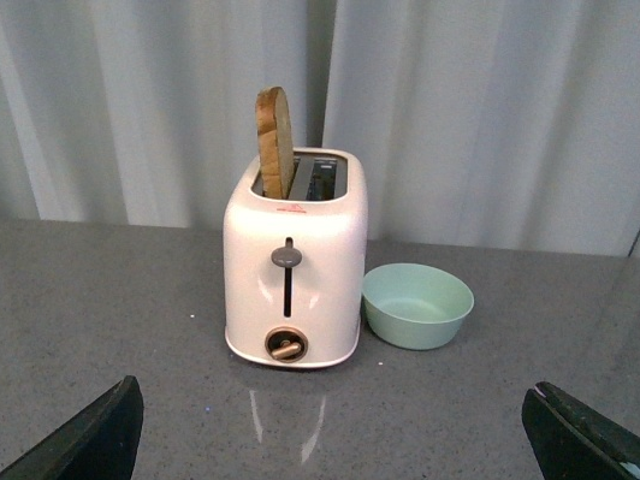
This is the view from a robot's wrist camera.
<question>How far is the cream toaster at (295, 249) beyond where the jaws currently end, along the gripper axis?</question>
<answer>approximately 26.4 cm</answer>
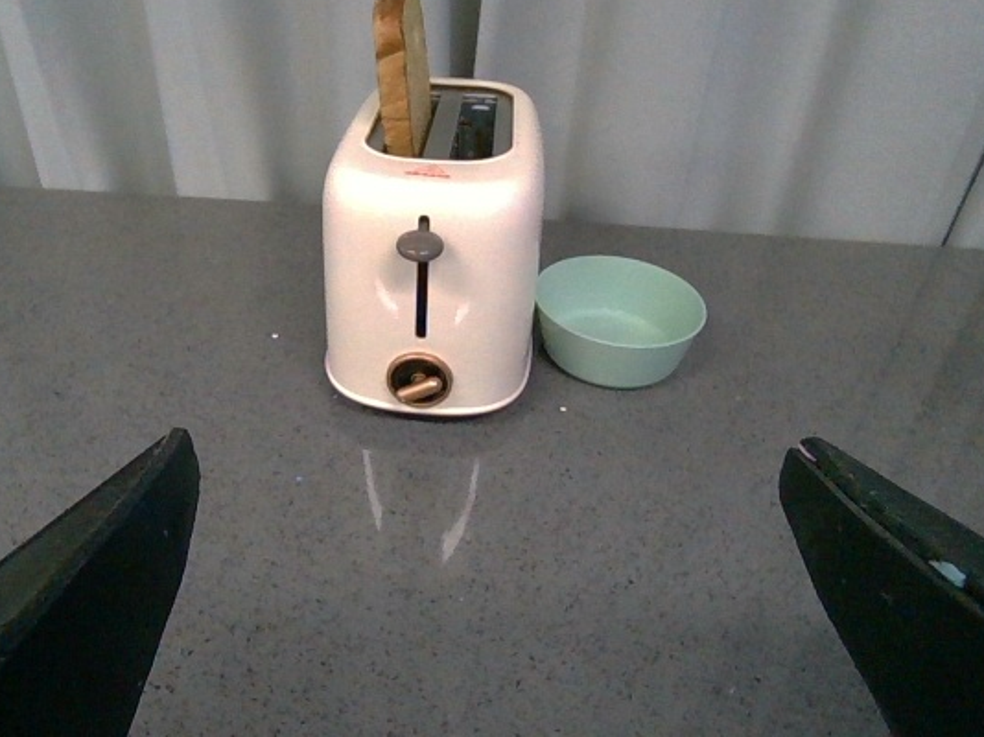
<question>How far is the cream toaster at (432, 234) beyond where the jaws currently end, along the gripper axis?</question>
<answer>approximately 26.5 cm</answer>
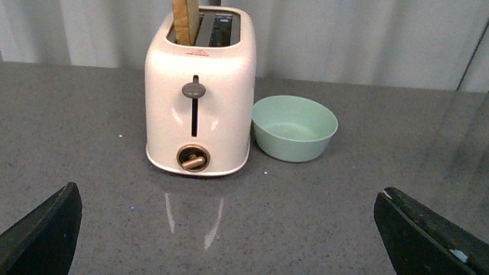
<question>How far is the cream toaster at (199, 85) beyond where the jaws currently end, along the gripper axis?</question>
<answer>approximately 26.6 cm</answer>
